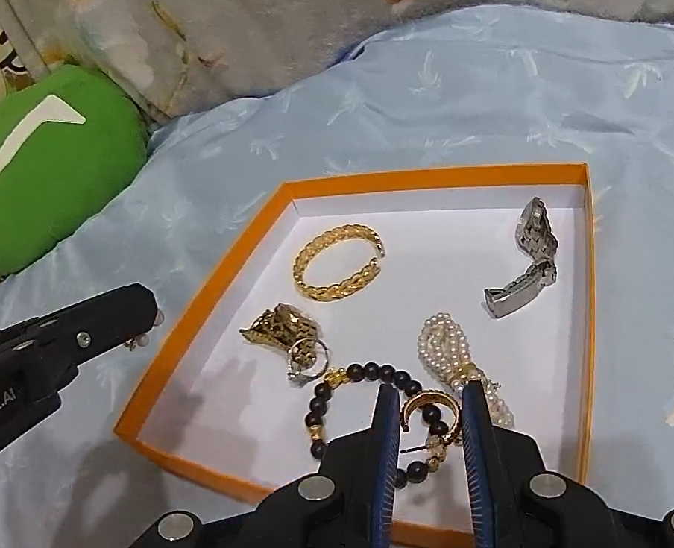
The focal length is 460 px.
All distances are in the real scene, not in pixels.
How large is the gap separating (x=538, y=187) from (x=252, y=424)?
0.204 m

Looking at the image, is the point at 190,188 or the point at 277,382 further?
the point at 190,188

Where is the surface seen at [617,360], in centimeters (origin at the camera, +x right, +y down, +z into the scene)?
(11.8, 3.7, 16.8)

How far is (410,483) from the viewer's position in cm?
16.6

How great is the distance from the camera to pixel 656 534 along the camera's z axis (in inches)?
2.26

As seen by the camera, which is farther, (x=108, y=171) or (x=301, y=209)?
(x=108, y=171)

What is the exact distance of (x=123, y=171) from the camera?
1.870 ft

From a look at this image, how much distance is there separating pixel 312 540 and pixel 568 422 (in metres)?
0.129

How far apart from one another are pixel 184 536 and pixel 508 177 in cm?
24.7

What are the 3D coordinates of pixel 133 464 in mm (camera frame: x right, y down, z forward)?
(-118, 102, 224)

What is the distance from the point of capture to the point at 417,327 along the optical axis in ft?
0.739

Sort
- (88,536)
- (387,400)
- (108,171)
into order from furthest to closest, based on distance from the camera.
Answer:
1. (108,171)
2. (88,536)
3. (387,400)

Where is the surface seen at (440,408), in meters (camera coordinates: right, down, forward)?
(0.042, 0.056, 0.185)

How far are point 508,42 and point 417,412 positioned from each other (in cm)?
32.6

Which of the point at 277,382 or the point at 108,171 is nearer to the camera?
the point at 277,382

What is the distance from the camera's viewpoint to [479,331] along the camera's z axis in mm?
209

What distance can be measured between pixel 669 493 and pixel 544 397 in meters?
0.067

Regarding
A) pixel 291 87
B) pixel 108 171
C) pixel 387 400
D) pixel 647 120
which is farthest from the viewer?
pixel 108 171

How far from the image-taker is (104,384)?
28.5 cm

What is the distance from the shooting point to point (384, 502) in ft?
0.258

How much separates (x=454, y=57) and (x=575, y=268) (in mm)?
247

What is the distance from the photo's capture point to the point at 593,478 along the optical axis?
0.138 metres

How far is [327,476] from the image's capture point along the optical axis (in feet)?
0.286
